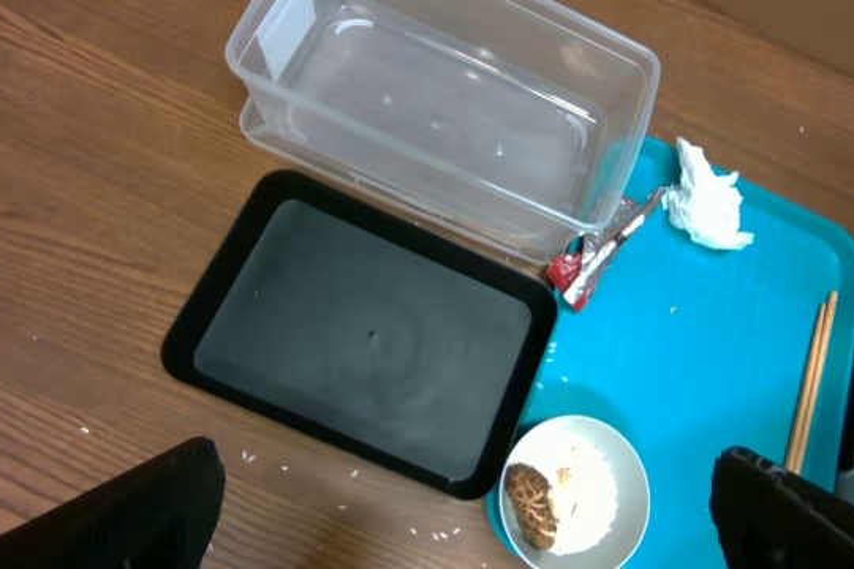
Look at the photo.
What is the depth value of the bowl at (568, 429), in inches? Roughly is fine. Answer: Around 17 inches.
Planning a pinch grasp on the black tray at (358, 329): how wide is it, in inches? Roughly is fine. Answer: Around 8 inches.
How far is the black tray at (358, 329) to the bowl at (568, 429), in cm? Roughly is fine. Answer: Around 20 centimeters.
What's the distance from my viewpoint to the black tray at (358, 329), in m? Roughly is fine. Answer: Around 0.43 meters.
